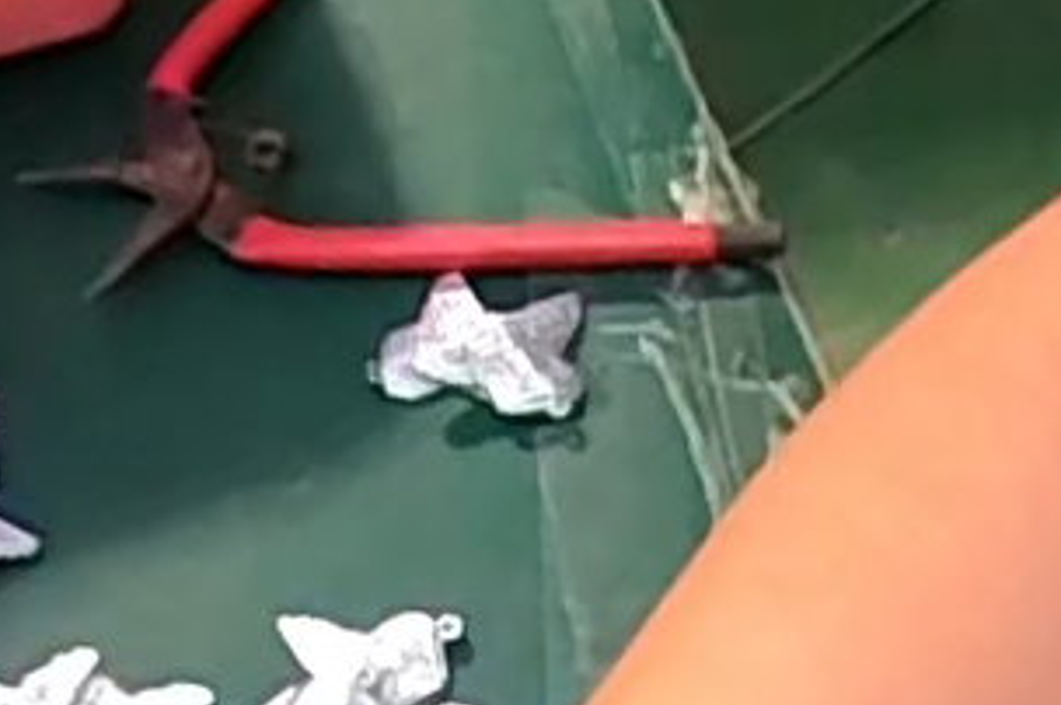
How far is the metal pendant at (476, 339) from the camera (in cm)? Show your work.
Edge pixels: (371, 363), (582, 390)
Actual size ≈ 4.0 cm
Size in the image = √((582 - 371)² + (390 - 363)²) = 213 px
Focal length ≈ 2070 px
Depth = focal length · actual size / size in the image = 2070 · 4.0 / 213 = 38.9 cm
